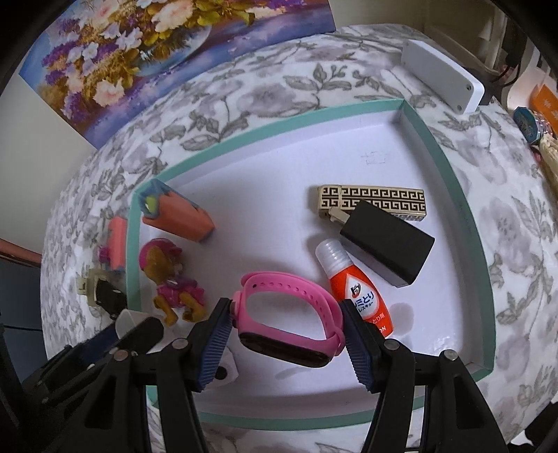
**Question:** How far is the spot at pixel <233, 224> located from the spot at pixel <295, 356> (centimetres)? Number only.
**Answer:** 12.0

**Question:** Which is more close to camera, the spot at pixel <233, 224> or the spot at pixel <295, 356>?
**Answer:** spot at pixel <295, 356>

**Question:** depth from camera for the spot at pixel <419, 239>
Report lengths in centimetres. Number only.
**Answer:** 9.9

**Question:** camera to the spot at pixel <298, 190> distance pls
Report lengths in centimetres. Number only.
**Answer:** 16.7

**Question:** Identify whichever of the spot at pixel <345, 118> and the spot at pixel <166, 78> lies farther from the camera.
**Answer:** spot at pixel <166, 78>

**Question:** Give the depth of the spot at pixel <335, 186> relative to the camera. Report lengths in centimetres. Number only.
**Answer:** 14.3

